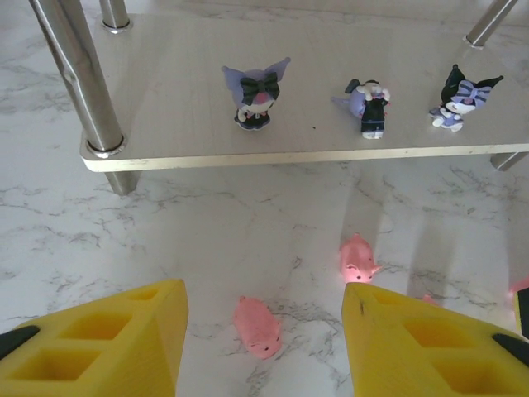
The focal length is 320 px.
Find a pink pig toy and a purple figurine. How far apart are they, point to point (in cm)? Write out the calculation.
Pink pig toy: pixel (258, 327), depth: about 24.5 cm
Purple figurine: pixel (254, 88), depth: about 24.5 cm
Gap across the image: about 18.1 cm
Depth gap = 24.5 - 24.5 = 0.0 cm
Total distance = sqrt(gap across the image^2 + depth gap^2) = sqrt(18.1^2 + 0.0^2) = 18.1 cm
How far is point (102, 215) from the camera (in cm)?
29.5
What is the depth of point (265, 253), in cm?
30.3
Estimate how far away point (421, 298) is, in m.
0.305
